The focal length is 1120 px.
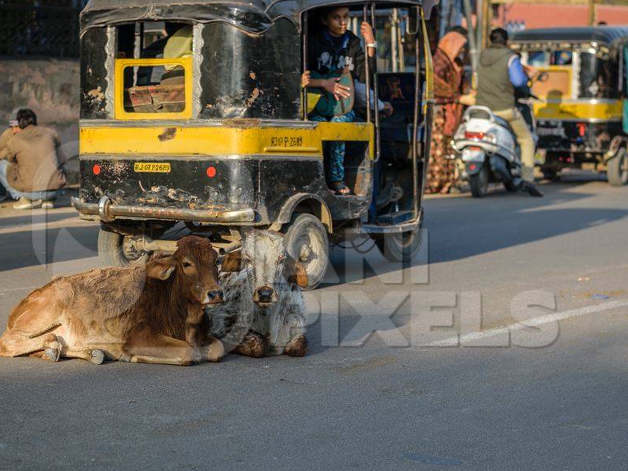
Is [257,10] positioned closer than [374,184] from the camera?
Yes

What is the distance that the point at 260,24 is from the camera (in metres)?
8.72

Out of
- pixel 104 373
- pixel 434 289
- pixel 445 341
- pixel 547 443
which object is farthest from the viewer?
pixel 434 289

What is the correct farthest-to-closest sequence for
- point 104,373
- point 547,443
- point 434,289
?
point 434,289, point 104,373, point 547,443

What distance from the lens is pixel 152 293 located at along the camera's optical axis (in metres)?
6.43

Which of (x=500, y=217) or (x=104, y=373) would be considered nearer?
(x=104, y=373)

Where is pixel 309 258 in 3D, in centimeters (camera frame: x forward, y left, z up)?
(931, 4, -19)

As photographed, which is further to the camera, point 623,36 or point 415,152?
point 623,36

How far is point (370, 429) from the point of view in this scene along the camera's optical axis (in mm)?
5514

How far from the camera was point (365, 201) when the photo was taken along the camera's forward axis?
9.94m

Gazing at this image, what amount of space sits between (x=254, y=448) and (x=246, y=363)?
1.65 metres

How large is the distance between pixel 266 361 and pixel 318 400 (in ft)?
2.92

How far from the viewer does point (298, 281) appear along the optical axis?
6.89 meters

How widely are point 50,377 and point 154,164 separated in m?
3.12

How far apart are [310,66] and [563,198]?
8881 millimetres

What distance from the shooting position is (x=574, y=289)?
9.76 meters

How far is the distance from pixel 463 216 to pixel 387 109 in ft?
15.1

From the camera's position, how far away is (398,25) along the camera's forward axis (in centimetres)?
1182

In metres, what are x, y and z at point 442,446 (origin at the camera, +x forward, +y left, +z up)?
(5.27, -0.60, -0.99)

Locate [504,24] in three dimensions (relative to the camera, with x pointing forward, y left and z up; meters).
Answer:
(36.04, -6.08, 6.75)

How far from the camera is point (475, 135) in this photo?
16726mm

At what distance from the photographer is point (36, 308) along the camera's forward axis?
21.1 ft

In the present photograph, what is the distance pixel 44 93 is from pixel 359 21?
6.78 metres
